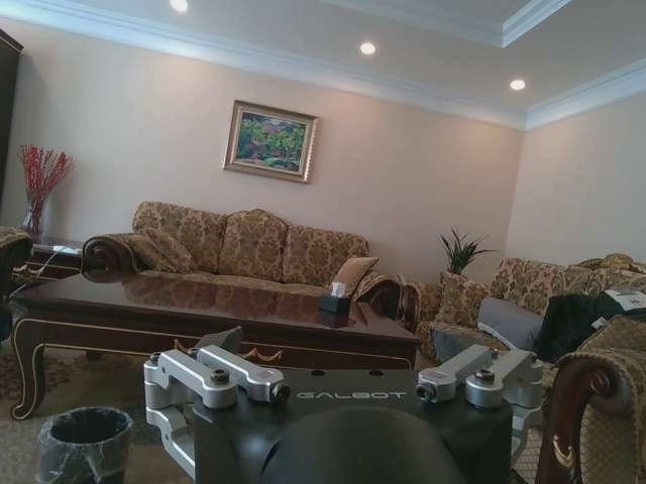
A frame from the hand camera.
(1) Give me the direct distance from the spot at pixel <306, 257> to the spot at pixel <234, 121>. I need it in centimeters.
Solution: 142 centimeters
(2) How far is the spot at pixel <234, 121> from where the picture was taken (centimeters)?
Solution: 362 centimeters
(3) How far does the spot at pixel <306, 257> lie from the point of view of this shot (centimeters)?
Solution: 346 centimeters
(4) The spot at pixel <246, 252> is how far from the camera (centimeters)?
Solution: 339 centimeters
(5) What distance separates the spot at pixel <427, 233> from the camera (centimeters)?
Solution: 399 centimeters
